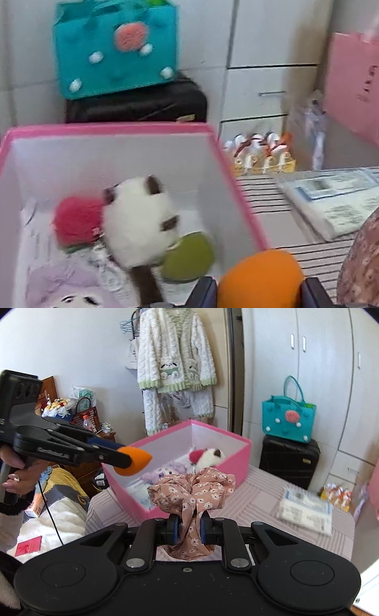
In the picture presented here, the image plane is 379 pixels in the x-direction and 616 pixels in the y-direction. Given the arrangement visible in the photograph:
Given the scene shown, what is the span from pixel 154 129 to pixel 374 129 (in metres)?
0.824

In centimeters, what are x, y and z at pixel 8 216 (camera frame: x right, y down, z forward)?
(-16.9, 5.4, 36.8)

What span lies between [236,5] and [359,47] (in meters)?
0.377

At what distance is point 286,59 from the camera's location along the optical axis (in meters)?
1.364

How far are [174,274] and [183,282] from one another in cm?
1.7

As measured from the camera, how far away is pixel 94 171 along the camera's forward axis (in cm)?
42.7

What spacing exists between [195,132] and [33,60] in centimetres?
82.7

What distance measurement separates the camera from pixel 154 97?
1.051 metres

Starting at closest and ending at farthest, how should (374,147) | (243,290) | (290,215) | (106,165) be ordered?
(243,290) < (106,165) < (290,215) < (374,147)

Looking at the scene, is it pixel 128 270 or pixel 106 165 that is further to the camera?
pixel 106 165

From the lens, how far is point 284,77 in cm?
139.8

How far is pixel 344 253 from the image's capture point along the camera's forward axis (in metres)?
0.432

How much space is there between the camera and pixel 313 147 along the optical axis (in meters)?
1.389

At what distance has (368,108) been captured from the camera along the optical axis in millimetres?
1072

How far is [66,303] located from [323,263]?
261 millimetres

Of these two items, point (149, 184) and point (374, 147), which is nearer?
point (149, 184)

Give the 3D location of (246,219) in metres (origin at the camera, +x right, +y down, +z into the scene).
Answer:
(0.043, 0.049, 0.316)

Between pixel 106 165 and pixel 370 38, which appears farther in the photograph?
pixel 370 38

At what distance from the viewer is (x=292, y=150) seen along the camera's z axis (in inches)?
57.97

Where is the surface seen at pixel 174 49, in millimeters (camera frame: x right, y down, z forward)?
(-39, -259, 1032)

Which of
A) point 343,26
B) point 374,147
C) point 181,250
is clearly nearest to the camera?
point 181,250

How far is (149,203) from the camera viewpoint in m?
0.378

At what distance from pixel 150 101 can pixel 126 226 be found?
27.43 inches
